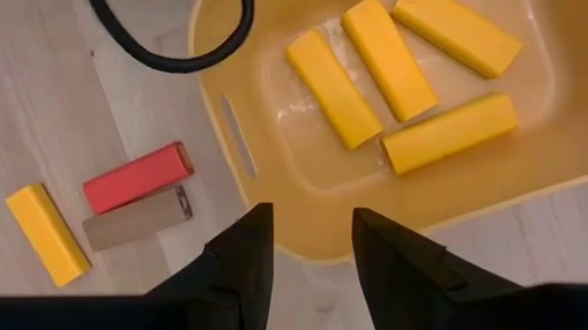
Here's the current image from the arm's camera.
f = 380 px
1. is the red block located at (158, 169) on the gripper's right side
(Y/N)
N
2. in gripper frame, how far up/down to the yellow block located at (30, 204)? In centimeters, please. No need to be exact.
Down: 7 cm
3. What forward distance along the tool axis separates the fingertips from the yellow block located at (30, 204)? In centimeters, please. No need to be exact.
14 cm
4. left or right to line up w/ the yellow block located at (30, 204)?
Left
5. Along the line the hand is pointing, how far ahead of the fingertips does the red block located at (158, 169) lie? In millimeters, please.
137 mm
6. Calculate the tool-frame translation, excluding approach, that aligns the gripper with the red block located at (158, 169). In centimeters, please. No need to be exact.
Left: 9 cm and down: 4 cm
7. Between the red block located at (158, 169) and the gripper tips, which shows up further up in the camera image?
The red block located at (158, 169)
